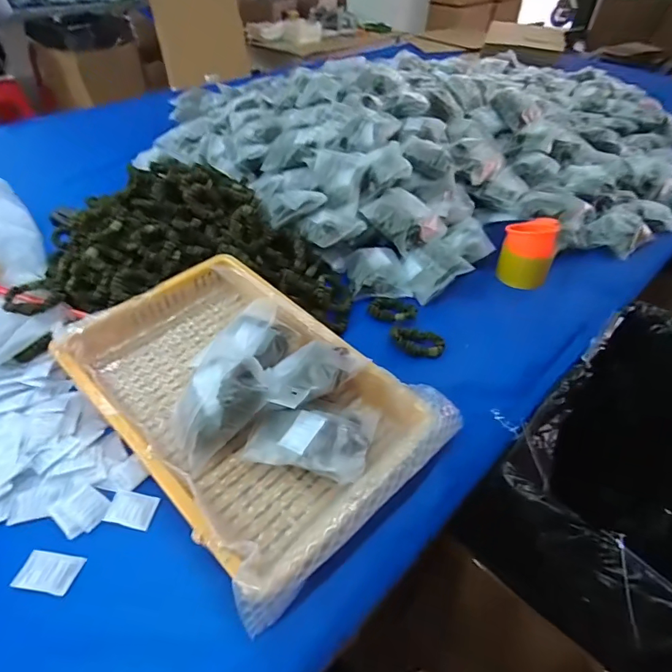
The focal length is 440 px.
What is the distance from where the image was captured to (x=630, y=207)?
34.69 inches

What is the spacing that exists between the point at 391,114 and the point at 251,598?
90.0 centimetres

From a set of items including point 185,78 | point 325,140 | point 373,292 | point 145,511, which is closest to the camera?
point 145,511

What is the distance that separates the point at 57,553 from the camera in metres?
0.41

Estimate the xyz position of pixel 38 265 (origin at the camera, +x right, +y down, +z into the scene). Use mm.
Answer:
(-475, -113, 704)

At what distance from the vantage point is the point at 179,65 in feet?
6.82

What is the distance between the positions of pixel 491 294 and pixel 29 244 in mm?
770

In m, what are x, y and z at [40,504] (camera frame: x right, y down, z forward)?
(-0.296, 0.169, 0.442)

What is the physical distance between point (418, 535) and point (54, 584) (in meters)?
0.34

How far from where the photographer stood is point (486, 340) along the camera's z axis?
0.67 metres

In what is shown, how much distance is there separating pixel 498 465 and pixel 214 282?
1.495 feet

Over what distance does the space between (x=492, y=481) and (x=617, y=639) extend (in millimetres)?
196

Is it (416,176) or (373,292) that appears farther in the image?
(416,176)

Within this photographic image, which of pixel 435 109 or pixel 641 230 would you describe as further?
pixel 435 109

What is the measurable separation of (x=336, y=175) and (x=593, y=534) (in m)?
0.63

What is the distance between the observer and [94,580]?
40.5cm

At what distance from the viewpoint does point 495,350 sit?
2.136ft

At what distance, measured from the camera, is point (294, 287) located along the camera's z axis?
669 mm

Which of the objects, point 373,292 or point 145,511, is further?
point 373,292

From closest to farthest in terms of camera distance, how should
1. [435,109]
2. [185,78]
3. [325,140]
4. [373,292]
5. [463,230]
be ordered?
[373,292], [463,230], [325,140], [435,109], [185,78]

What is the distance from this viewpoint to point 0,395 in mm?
534

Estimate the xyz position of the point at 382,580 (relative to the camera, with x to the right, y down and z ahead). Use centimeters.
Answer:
(4.3, 22.7, 40.9)

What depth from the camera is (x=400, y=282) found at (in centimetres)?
71.1
